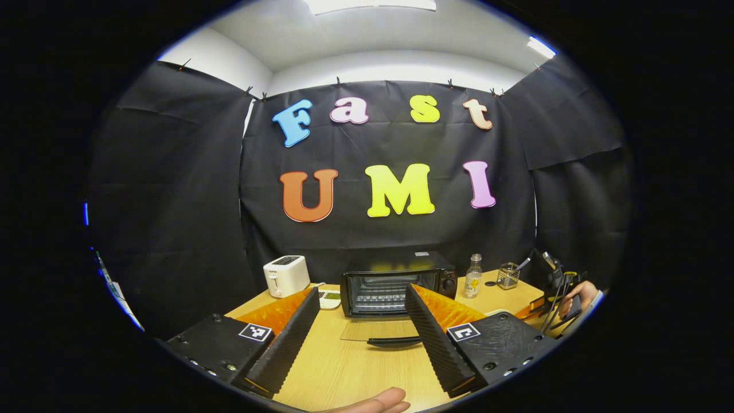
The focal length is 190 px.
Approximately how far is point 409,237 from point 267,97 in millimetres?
1431

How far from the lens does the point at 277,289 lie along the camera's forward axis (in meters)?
0.602

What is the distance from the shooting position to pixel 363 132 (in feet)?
3.167

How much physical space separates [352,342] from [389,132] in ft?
3.618

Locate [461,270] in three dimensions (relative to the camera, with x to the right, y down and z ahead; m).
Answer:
(0.552, 0.394, 0.886)

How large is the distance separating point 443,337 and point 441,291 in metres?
0.475

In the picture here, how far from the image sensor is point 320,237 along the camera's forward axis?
0.929 m

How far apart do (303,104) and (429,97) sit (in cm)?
83.3

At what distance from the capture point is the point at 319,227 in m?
0.932

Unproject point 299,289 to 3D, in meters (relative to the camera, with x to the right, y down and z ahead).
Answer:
(-0.279, 0.383, 0.671)

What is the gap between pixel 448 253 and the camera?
0.902 metres

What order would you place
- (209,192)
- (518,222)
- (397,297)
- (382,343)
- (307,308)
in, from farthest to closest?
1. (518,222)
2. (209,192)
3. (397,297)
4. (382,343)
5. (307,308)

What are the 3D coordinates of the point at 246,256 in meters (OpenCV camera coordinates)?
(-0.695, 0.310, 0.877)

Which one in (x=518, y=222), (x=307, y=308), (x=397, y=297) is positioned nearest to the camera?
(x=307, y=308)

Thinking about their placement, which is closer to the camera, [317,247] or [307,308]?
[307,308]

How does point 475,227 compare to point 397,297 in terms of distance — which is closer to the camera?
point 397,297

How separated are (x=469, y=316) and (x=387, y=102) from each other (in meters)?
1.220

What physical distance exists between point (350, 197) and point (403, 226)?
331 millimetres

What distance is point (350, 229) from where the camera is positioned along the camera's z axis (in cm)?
93.8

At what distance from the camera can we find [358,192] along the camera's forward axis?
0.953 metres

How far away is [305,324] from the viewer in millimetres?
98

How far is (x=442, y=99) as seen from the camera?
95.5cm
